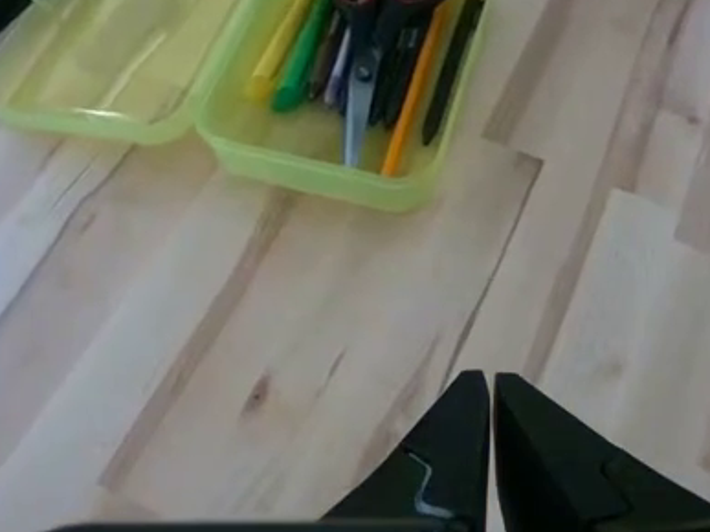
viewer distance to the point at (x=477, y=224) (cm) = 33.8
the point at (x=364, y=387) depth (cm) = 30.0
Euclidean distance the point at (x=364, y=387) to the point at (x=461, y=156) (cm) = 15.4
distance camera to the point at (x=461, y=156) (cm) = 36.1
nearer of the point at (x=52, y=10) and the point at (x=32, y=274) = point at (x=32, y=274)
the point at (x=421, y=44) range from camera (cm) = 39.2
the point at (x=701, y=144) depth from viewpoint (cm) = 35.4
